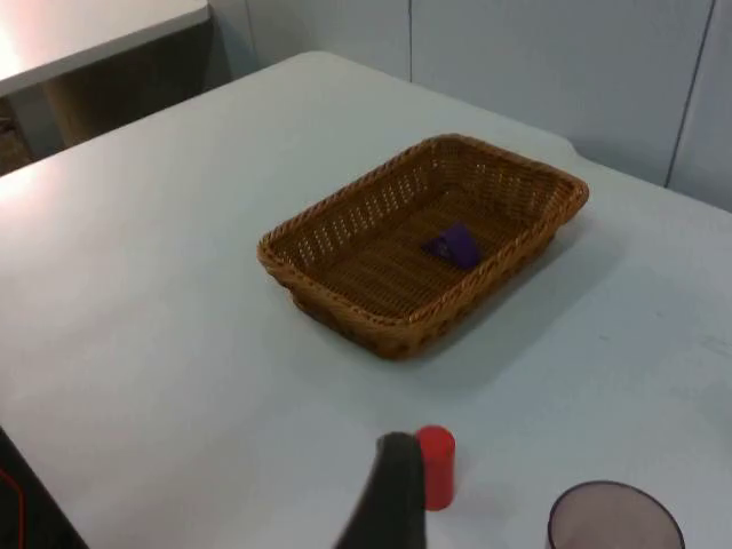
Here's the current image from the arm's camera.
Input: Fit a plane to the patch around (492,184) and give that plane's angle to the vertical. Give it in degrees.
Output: Approximately 15 deg
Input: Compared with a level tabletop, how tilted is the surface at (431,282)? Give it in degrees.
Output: Approximately 0 deg
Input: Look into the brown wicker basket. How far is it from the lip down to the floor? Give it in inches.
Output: Approximately 2.3 inches
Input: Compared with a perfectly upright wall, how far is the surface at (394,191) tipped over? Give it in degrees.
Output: Approximately 14 deg
